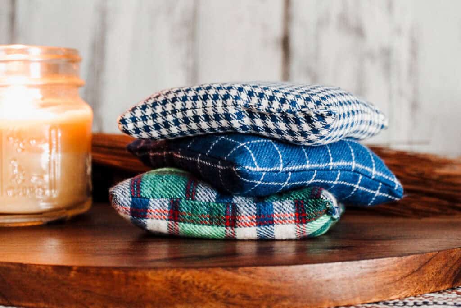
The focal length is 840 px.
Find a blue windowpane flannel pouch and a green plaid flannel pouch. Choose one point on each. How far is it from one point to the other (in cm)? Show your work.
Blue windowpane flannel pouch: at (277, 167), depth: about 36.9 cm
Green plaid flannel pouch: at (220, 210), depth: about 37.7 cm
Offset in the image plane: about 3.2 cm
Depth offset = 37.7 - 36.9 = 0.8 cm
Distance = sqrt(offset in the image plane^2 + depth offset^2) = sqrt(3.2^2 + 0.8^2) = 3.3 cm
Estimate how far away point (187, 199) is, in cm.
38.2
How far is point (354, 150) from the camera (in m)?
0.40
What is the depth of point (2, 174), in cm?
40.8
